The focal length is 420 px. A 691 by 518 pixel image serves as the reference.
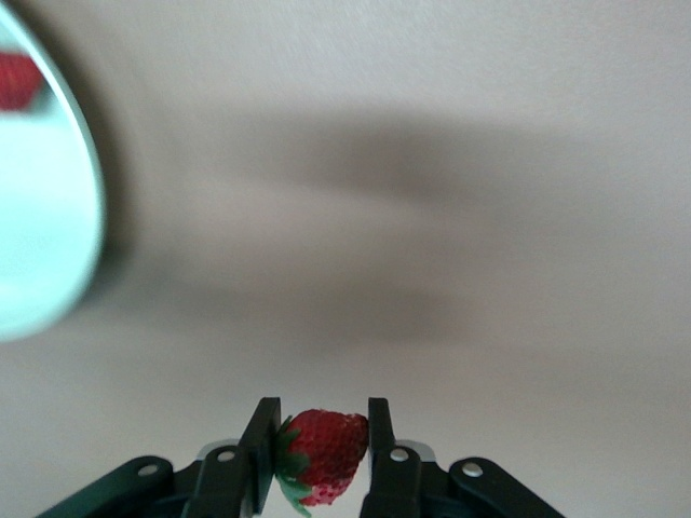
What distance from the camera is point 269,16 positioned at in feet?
0.602

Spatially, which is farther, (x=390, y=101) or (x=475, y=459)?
(x=390, y=101)

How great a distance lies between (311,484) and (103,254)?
0.591ft

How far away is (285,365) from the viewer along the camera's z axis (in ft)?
0.852

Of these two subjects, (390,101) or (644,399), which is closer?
(390,101)

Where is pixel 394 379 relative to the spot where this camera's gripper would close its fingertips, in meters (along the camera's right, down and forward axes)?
(0.039, 0.009, 0.094)

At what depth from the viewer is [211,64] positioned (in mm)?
193

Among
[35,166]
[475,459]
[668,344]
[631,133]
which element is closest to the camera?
[475,459]

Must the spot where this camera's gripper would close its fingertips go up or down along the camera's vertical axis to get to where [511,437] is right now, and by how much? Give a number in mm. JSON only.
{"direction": "down", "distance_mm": 51}

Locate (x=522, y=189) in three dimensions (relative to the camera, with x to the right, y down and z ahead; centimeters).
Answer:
(8.5, -3.7, 20.6)

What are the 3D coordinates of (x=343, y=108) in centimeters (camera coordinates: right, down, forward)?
(-0.2, -7.3, 19.7)

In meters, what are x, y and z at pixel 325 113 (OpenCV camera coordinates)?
(-0.011, -0.071, 0.198)

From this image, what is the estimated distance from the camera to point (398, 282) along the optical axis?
231 mm

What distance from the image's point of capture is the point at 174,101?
201mm

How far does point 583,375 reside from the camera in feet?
0.809

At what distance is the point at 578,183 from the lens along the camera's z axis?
0.202 metres

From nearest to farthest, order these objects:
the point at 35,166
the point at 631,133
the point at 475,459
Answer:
the point at 475,459 → the point at 631,133 → the point at 35,166

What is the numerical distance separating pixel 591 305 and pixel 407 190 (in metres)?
0.121

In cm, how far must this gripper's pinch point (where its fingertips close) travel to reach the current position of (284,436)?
2.4

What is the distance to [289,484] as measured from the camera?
0.138m

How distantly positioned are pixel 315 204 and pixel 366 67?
6.9 centimetres

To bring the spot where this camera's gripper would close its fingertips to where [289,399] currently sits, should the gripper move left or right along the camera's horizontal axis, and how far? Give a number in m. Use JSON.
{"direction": "left", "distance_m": 0.028}

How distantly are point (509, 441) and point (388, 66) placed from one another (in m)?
0.239

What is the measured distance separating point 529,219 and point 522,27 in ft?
0.287

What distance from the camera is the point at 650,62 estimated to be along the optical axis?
0.589ft

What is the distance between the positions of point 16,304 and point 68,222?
6.5 cm

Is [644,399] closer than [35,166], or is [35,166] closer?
[35,166]
